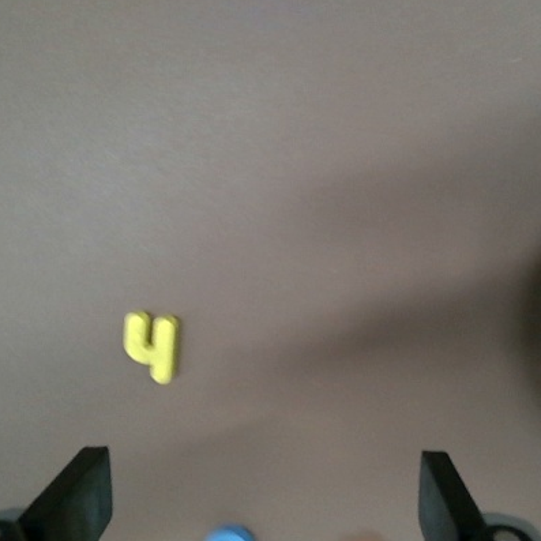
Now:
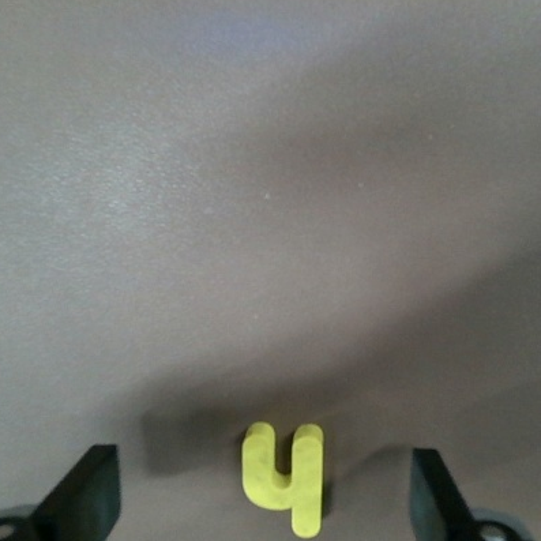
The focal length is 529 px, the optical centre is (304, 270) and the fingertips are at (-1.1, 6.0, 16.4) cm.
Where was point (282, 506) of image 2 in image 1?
[148, 362]
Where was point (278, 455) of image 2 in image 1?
[147, 329]
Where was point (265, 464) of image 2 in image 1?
[139, 333]
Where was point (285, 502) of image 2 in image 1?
[149, 359]
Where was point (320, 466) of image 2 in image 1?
[172, 339]
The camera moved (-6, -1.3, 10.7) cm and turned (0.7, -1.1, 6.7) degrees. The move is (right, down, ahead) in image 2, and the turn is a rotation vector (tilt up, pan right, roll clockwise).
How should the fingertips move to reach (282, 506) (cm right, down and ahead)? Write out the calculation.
Match in image 1: (148, 362)
Lens distortion: small
Without the rotation = (148, 362) rotated by (-0.7, 1.1, -6.7) degrees = (171, 385)
Shift in y = 385 - 506 = -121 px
Pixels from centre = 385 - 270 = 115 px
Depth = (focal length * move down - pixels from centre * move ahead) / shift = (529 * (-1.3) - 115 * 10.7) / (-121) = (-687.7 - 1230.5) / (-121) = -1918.2 / (-121) = 15.9 cm
Right of the camera = (x - centre x) * depth / focal length = (282 - 304) * 15.9 / 529 = -0.7 cm
Down from the camera = (y - centre y) * depth / focal length = (506 - 270) * 15.9 / 529 = 7.1 cm
Offset = (right, down, depth) - fingertips = (-0.7, 7.1, 15.9) - (-1.1, 6.0, 16.4) = (0.4, 1.1, -0.5) cm
If I closed now, would that point be between the fingertips? maybe
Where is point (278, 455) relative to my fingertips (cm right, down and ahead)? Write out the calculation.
Match in image 1: (147, 329)
Lens distortion: small
Without the rotation = (147, 329) rotated by (-0.7, 1.1, -6.7) degrees = (166, 352)
Shift in x = 166 - 278 = -112 px
Pixels from centre = 166 - 304 = -138 px
Depth = (focal length * move right - pixels from centre * move ahead) / shift = (529 * (-6) - (-138) * 10.7) / (-112) = (-3174 - (-1476.6)) / (-112) = -1697.4 / (-112) = 15.2 cm
Right of the camera = (x - centre x) * depth / focal length = (278 - 304) * 15.2 / 529 = -0.7 cm
Down from the camera = (y - centre y) * depth / focal length = (455 - 270) * 15.2 / 529 = 5.3 cm
Offset = (right, down, depth) - fingertips = (-0.7, 5.3, 15.2) - (-1.1, 6.0, 16.4) = (0.4, -0.7, -1.2) cm
If I closed now, would that point be between the fingertips? yes
